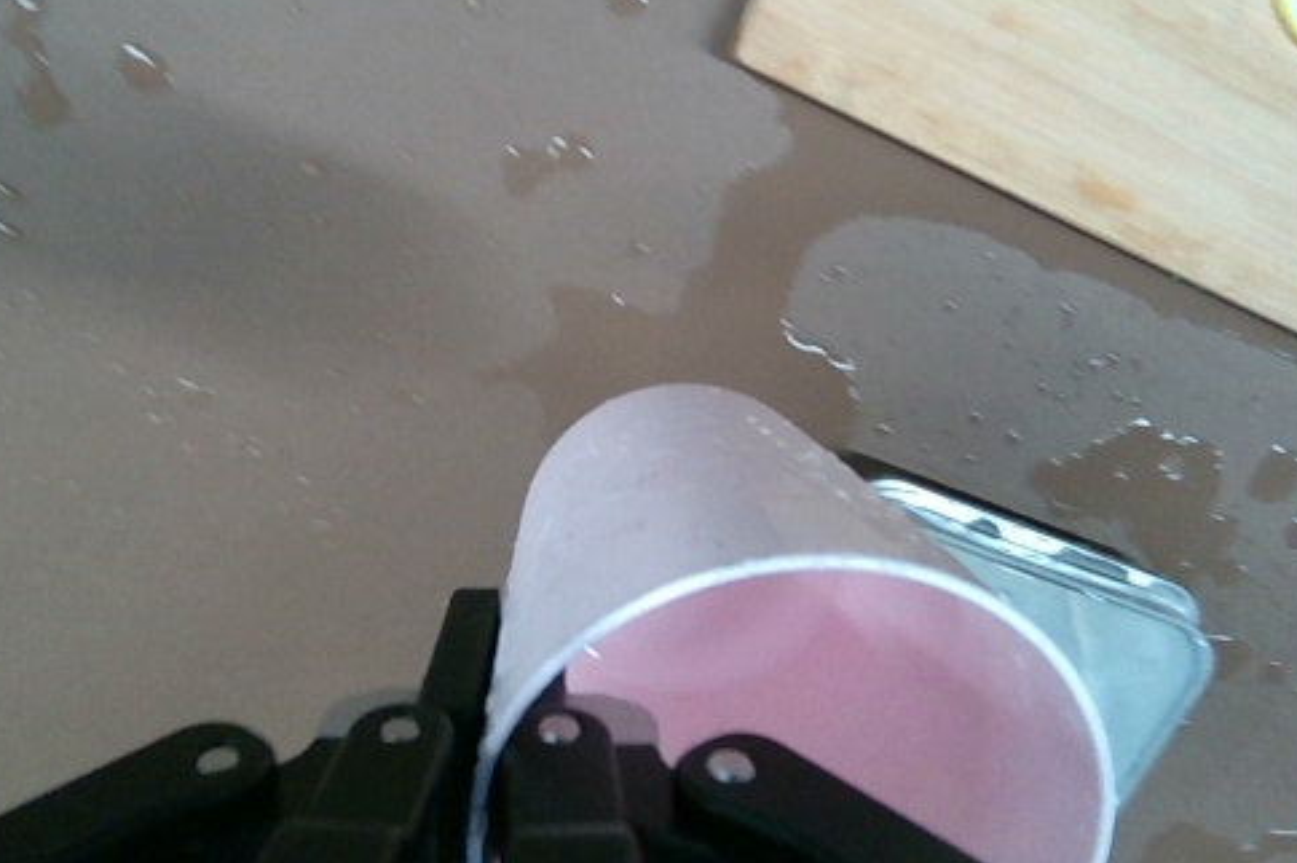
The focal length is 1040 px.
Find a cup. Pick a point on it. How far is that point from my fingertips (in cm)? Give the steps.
Where the fingertips would meet: at (506, 691), depth ≈ 16.4 cm
Cup: at (708, 574), depth ≈ 12.3 cm
Ahead = object depth - fingertip depth = 12.3 - 16.4 = -4.1 cm
Right of the fingertips ≈ 2.7 cm
Down from the fingertips ≈ -2.9 cm
Total distance = √(ahead² + right² + down²) = √((-4.1)² + 2.7² + (-2.9)²) = 5.7 cm
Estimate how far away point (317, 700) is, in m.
0.40
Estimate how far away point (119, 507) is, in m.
0.37
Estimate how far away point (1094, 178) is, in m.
0.33
